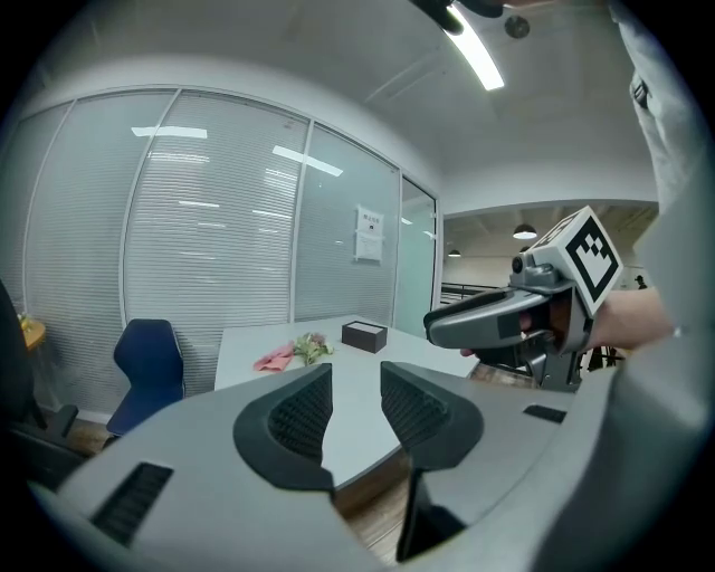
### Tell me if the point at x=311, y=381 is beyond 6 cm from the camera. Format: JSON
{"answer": true}

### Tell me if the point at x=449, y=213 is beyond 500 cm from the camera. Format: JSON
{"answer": false}

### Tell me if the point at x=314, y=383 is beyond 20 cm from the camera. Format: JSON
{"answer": false}

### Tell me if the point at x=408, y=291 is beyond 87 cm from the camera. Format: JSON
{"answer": true}

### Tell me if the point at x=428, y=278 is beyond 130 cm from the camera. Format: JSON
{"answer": true}

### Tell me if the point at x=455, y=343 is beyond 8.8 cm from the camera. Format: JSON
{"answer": true}

